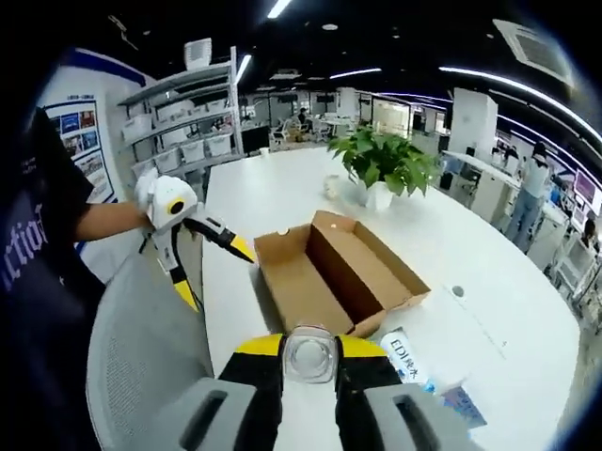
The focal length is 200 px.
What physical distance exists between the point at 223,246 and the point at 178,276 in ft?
0.274

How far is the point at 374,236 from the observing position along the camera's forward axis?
1.716ft

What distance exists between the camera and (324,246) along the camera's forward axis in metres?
0.463

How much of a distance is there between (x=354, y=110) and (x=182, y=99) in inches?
195.46

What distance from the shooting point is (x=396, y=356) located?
252 millimetres

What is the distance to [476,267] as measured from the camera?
47.4 centimetres

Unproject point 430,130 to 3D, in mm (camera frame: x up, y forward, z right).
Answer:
(3383, 4396, 3578)

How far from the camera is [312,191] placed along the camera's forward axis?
2.890 ft

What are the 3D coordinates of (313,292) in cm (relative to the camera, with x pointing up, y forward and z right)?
(-11.1, 44.0, 0.8)

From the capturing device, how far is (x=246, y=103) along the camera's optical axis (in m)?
4.871

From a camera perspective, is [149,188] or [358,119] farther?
[358,119]

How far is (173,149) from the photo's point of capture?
1.601 metres

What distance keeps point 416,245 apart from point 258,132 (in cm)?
255.0

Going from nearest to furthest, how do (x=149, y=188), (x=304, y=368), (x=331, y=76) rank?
(x=304, y=368) < (x=149, y=188) < (x=331, y=76)

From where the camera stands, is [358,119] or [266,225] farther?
[358,119]

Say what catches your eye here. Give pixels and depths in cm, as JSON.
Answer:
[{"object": "box", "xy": [339, 272], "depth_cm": 42.4}, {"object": "pack", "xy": [419, 371], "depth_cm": 22.4}, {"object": "potted green plant", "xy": [386, 160], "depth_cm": 58.5}]

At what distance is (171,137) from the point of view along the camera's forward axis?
105.19 inches

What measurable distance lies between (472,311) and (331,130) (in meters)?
5.823
